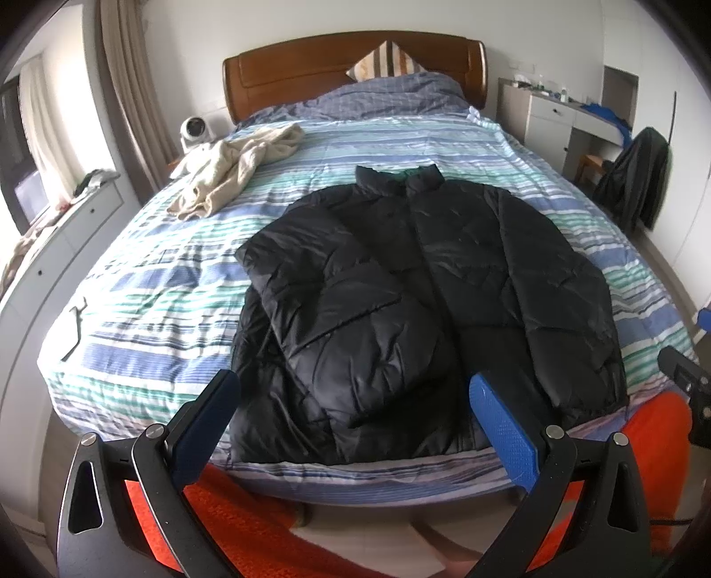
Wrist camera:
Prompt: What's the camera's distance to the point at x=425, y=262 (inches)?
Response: 14.8 inches.

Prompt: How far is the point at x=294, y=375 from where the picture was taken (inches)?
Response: 10.3 inches.

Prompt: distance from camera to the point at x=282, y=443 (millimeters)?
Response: 215 millimeters.

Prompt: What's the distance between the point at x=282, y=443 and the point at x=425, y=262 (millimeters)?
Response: 291 millimeters.

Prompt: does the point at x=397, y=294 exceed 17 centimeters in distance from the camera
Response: Yes.

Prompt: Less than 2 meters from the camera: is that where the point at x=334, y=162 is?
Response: Yes.

